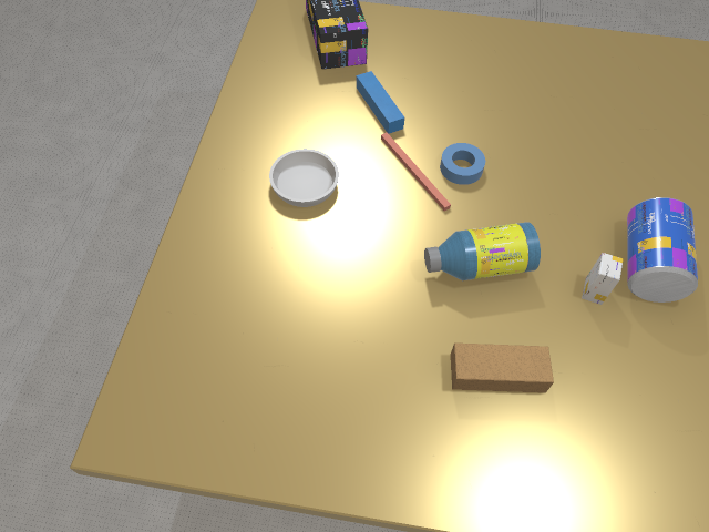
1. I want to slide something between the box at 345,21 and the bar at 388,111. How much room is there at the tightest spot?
approx. 4.2 centimeters
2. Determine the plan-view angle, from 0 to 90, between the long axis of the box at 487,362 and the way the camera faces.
approx. 90 degrees
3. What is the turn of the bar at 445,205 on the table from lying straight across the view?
approx. 58 degrees
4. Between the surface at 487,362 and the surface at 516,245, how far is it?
approx. 14.7 centimeters
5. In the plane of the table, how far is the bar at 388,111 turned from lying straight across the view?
approx. 65 degrees
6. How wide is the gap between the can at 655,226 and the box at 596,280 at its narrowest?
approx. 1.6 centimeters
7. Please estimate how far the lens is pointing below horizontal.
approx. 58 degrees
